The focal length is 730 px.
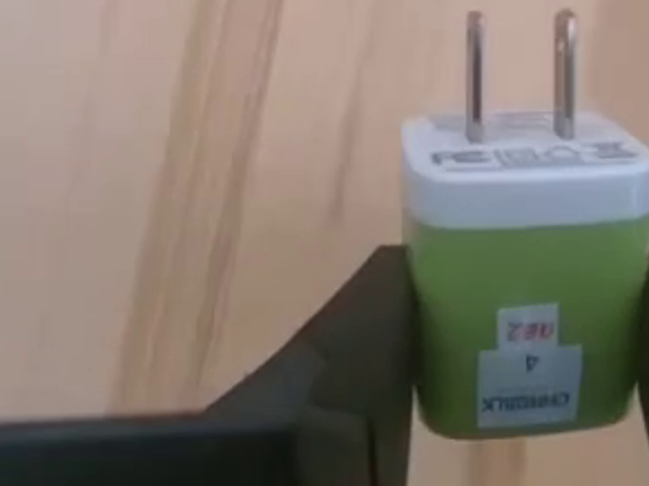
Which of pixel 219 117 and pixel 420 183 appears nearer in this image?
pixel 420 183

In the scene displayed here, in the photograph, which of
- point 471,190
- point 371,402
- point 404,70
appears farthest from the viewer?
point 404,70

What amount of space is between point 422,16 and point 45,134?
0.109 meters

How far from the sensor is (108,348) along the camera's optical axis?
0.210 meters

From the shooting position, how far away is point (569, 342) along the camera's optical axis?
90 mm

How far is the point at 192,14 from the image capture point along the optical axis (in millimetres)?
207

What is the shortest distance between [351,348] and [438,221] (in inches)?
0.86

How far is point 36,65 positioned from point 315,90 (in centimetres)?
7.5

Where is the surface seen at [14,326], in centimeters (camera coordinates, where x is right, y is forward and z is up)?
(-8.0, 21.1, -2.1)

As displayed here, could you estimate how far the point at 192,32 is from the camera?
8.17 inches

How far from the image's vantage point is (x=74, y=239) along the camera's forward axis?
21.0 cm

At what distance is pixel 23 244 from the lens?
0.689 feet

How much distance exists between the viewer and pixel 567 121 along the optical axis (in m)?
0.099

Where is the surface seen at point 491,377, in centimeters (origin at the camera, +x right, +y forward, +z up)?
(2.2, 9.2, -1.7)

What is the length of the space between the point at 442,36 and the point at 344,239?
6.6 cm

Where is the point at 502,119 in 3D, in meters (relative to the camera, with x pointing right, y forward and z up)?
(0.027, 0.106, 0.019)

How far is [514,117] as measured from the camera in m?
0.107

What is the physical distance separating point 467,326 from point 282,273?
0.122 metres

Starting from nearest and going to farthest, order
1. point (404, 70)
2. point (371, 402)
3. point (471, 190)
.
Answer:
1. point (371, 402)
2. point (471, 190)
3. point (404, 70)

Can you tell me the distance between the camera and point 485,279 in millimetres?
88

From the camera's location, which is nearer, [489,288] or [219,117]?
[489,288]

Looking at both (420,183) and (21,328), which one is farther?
(21,328)
